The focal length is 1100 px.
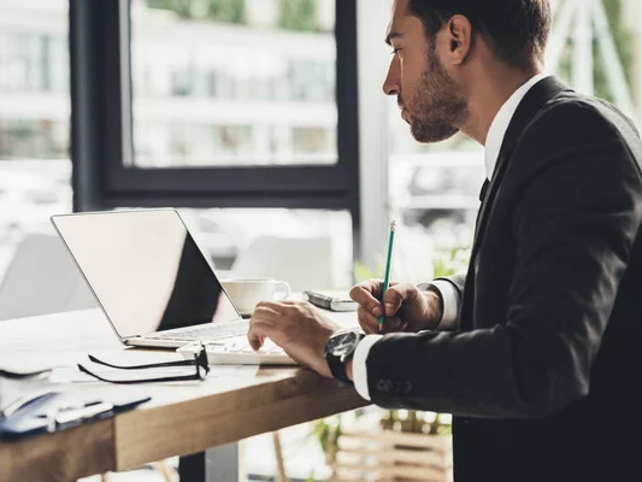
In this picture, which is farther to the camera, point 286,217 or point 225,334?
point 286,217

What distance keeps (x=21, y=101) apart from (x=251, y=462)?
1.81 meters

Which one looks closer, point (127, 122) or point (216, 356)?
point (216, 356)

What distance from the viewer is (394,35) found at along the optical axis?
1.71 m

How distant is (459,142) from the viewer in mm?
3713

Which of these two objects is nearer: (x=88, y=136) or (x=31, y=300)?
(x=31, y=300)

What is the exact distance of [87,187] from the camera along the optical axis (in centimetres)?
457

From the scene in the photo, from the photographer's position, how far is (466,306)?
5.16ft

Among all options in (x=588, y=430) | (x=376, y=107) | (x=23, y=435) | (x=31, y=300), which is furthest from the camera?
(x=376, y=107)

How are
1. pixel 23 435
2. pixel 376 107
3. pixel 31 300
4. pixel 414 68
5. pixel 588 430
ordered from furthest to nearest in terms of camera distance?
pixel 376 107, pixel 31 300, pixel 414 68, pixel 588 430, pixel 23 435

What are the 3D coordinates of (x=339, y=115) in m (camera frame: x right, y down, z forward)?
(0.07, -0.46, 4.00)

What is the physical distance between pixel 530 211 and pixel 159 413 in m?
0.51

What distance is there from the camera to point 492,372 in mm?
1287

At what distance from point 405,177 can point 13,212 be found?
5.66ft

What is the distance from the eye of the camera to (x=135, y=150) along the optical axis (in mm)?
4570

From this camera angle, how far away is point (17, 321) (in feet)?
7.26

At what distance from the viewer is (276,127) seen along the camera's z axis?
165 inches

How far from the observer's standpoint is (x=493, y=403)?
51.0 inches

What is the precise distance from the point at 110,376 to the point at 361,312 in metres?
0.45

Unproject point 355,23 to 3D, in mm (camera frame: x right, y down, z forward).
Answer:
(124, -773, 3915)

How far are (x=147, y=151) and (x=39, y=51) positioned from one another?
2.11 ft

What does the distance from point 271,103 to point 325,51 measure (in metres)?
0.31

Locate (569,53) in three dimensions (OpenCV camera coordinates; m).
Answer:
(0.79, -0.60, 3.49)
